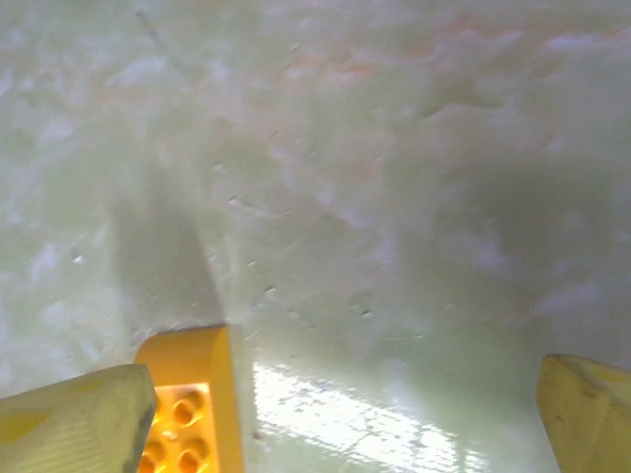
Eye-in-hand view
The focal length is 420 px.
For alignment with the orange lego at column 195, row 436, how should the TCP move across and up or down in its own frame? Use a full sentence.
The alignment correction needed for the orange lego at column 195, row 436 in the gripper's frame is 1.9 inches to the left and 2.1 inches down.
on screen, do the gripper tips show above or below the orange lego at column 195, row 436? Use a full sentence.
The gripper tips appear above the orange lego at column 195, row 436 in the image.
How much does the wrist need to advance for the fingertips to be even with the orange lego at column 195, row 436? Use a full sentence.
The approach depth from the fingertips to the orange lego at column 195, row 436 is about 1.0 inches.
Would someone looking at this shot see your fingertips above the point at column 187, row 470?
Yes.
